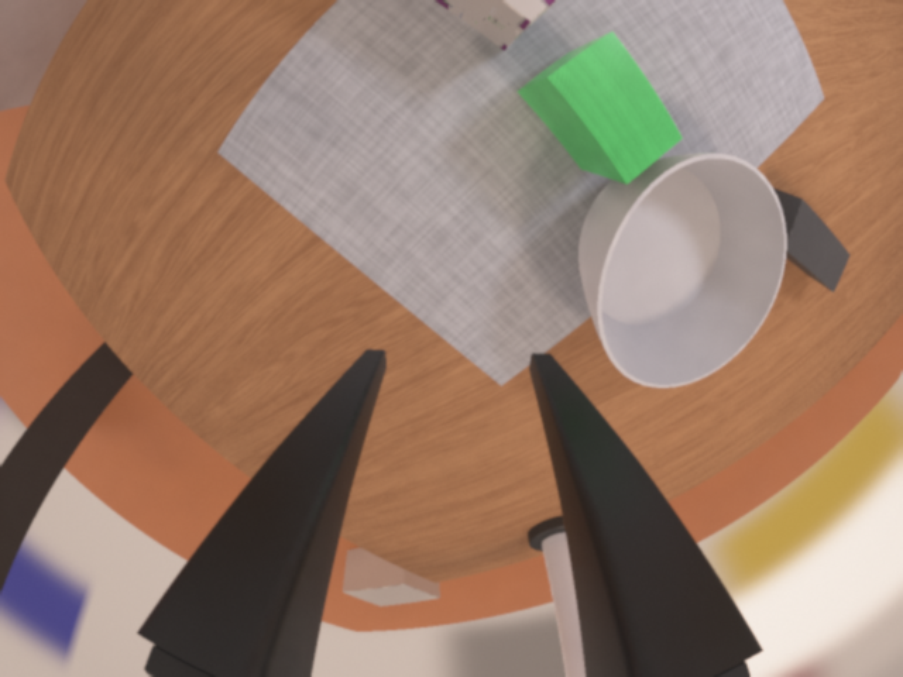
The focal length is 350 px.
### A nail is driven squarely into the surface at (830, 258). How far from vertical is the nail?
~0 degrees

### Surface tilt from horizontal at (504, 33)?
~90 degrees

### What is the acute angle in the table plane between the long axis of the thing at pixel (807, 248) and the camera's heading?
~72 degrees

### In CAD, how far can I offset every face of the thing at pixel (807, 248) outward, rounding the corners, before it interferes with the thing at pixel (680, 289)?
~4 centimeters

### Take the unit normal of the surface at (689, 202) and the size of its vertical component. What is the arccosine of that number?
~0 degrees

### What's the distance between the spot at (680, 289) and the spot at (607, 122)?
~18 centimeters

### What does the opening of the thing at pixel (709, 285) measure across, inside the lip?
~16 centimeters

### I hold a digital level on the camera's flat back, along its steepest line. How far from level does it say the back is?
~33 degrees

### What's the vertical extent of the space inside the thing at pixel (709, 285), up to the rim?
~6 centimeters

